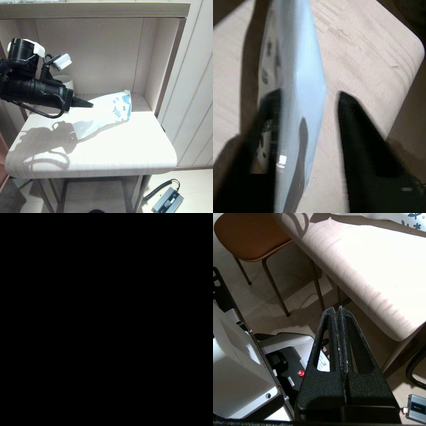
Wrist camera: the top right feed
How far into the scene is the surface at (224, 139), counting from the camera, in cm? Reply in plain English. The camera is separated from the surface at (224, 139) by 19.5cm.
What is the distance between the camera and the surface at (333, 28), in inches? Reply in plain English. The distance between the lens and the surface at (333, 28) is 11.2in.
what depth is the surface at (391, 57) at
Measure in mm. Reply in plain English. The camera is separated from the surface at (391, 57) by 311mm.
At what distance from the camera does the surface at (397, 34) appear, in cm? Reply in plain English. From where the picture was taken, the surface at (397, 34) is about 32.9cm away.
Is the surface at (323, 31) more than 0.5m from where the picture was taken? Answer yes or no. no
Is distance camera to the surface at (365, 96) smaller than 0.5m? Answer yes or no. yes
